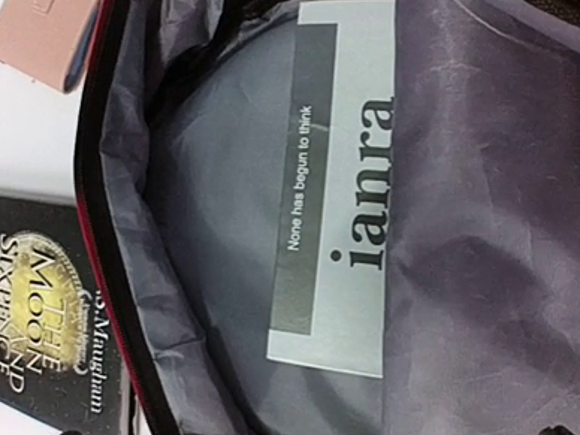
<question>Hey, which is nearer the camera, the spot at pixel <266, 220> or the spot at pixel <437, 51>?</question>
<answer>spot at pixel <437, 51></answer>
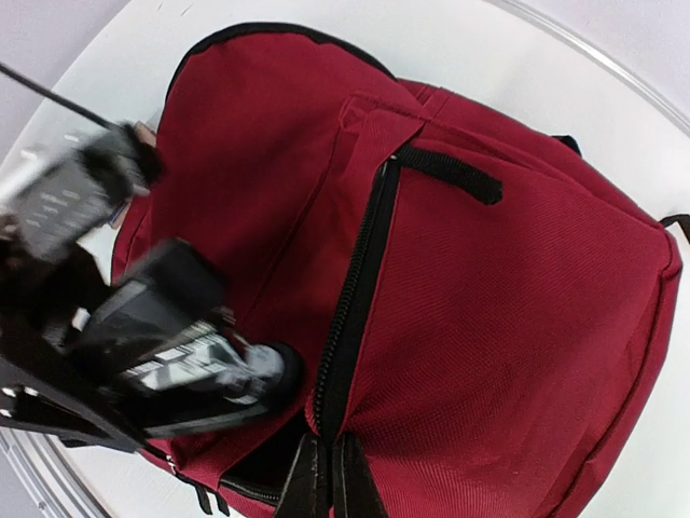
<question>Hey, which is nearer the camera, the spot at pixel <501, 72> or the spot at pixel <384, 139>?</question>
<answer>spot at pixel <384, 139></answer>
